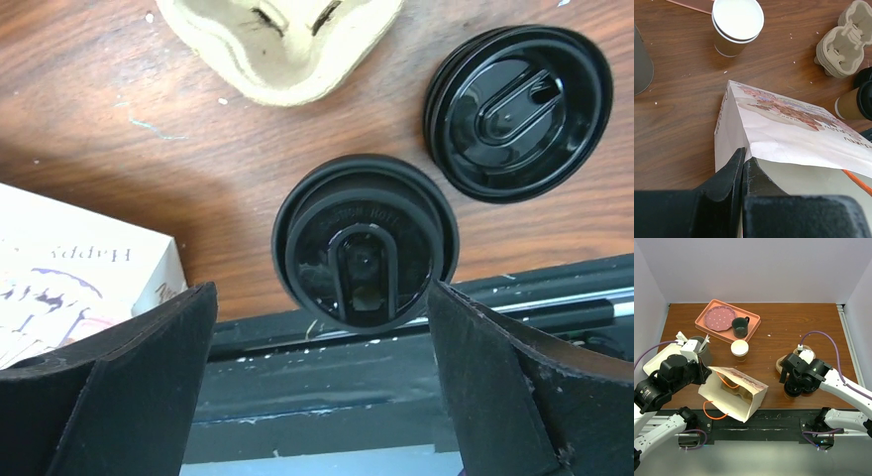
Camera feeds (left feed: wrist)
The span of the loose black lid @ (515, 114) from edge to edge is 0.094 metres.
